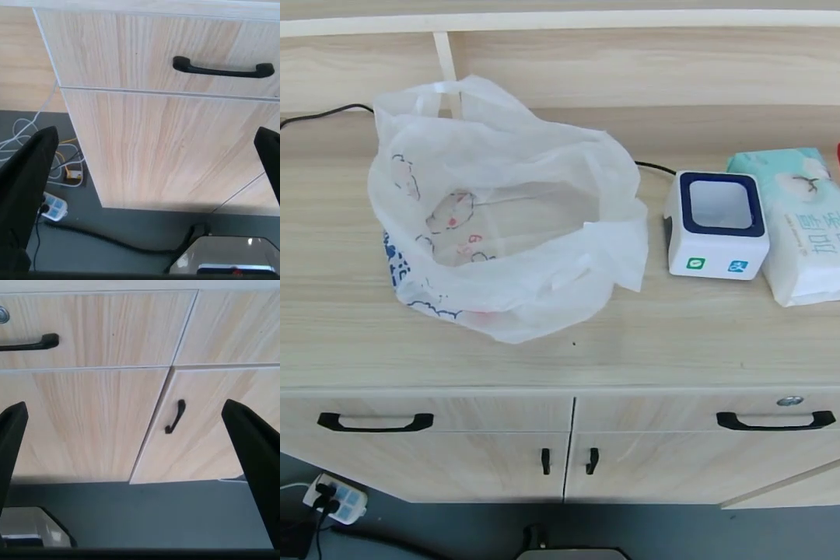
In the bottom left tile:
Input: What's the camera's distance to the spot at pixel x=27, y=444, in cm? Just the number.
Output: 58.6
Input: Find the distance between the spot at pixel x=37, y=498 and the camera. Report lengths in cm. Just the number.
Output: 98.6
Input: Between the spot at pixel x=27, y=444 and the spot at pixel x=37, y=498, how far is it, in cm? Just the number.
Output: 49.9
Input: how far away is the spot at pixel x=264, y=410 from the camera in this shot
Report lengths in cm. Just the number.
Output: 52.0
